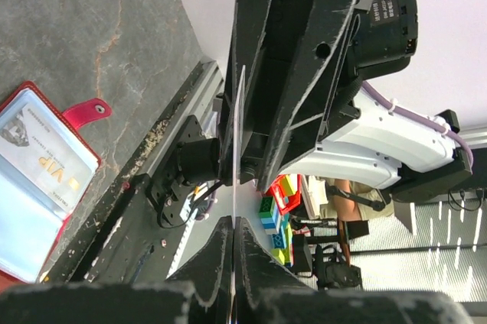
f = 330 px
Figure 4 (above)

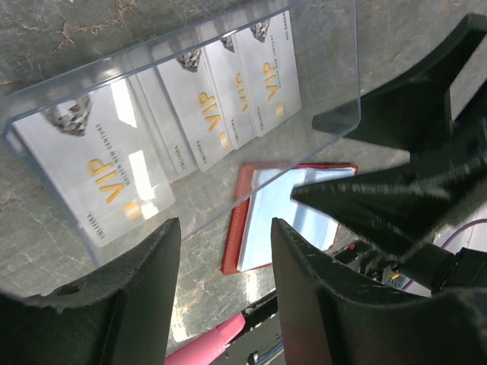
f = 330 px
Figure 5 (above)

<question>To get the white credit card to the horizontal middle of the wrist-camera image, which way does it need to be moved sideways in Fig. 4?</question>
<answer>right</answer>
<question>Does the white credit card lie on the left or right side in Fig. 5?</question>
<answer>left</answer>
